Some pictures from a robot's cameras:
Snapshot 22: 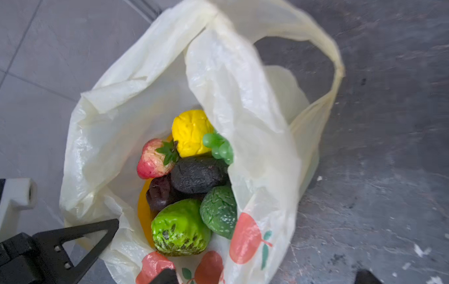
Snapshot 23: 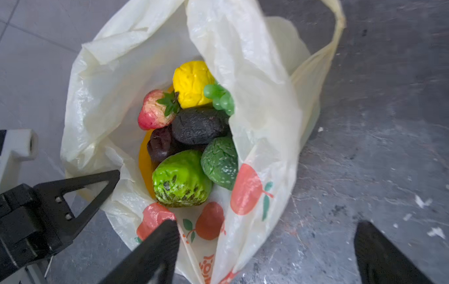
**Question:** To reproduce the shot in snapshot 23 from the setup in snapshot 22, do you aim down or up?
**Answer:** Down

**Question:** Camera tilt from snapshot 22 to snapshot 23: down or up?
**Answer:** Down

